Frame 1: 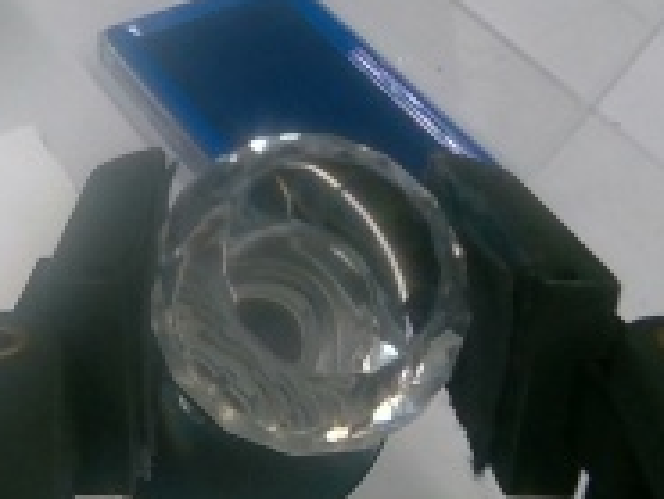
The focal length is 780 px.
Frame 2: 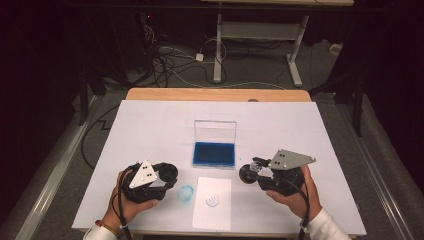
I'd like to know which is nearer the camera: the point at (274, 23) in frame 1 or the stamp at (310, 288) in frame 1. stamp at (310, 288) in frame 1
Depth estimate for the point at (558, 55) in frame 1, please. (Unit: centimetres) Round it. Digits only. 32
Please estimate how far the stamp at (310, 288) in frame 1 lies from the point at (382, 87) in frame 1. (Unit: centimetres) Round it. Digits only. 21
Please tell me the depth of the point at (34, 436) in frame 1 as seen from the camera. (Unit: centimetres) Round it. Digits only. 6
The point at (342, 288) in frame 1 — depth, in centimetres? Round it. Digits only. 9
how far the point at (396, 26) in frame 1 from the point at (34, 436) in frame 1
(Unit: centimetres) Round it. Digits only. 30
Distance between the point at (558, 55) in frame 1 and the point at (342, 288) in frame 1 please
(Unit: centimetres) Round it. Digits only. 26
